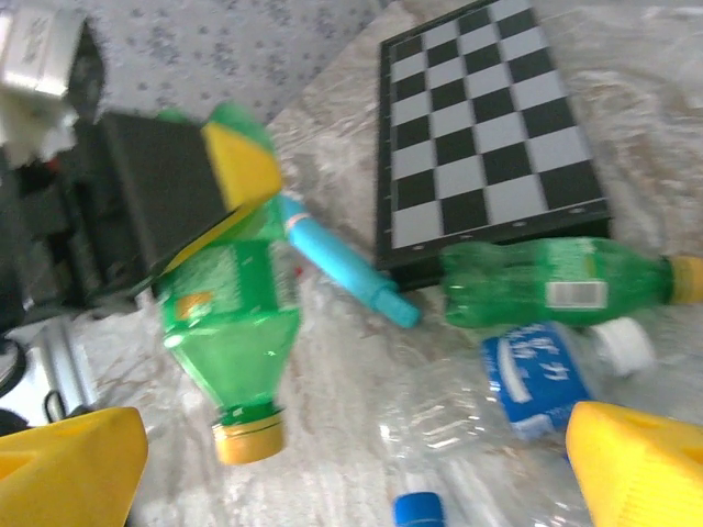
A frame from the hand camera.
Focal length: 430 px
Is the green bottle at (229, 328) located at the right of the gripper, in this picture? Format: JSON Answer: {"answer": false}
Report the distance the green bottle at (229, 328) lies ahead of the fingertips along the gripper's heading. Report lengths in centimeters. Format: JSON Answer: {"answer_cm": 7.9}
